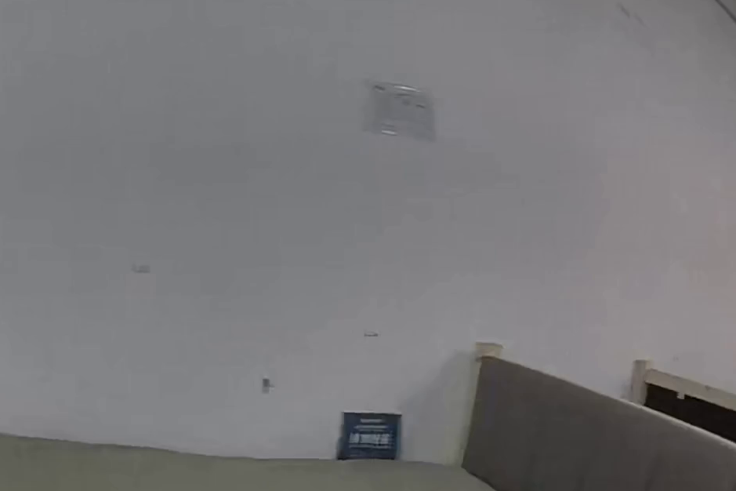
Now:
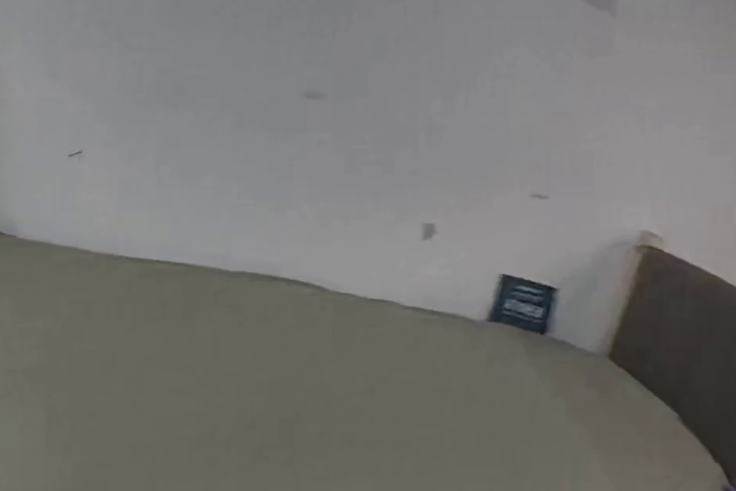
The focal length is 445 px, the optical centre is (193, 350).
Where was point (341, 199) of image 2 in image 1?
[182, 366]
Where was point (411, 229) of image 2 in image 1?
[247, 384]
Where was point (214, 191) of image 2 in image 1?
[62, 367]
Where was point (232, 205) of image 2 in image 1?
[80, 380]
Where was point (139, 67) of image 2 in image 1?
out of view
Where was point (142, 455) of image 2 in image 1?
out of view
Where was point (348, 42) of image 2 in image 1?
[181, 213]
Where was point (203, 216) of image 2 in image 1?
[53, 392]
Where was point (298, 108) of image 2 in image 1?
[136, 282]
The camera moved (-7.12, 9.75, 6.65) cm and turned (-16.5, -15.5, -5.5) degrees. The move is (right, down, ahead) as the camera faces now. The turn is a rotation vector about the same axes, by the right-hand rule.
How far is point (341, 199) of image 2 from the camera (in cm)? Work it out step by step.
Match in image 1: (182, 366)
Lens distortion: too large to triangulate
Depth by eye ~ 100.5 cm
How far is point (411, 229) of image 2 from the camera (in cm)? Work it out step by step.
Match in image 1: (247, 384)
Lens distortion: too large to triangulate
Depth by eye ~ 97.5 cm
